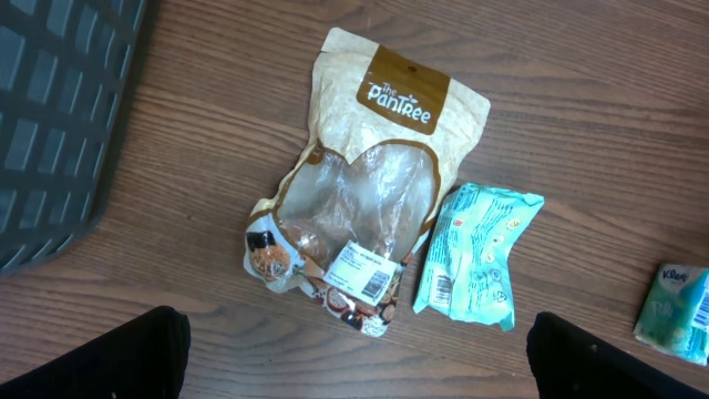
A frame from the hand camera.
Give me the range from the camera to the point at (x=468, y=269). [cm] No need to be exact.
roughly 29cm
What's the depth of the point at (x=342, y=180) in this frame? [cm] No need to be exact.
roughly 28cm
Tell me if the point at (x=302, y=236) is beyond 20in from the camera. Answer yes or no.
no
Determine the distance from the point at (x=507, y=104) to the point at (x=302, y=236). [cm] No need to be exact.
roughly 22cm
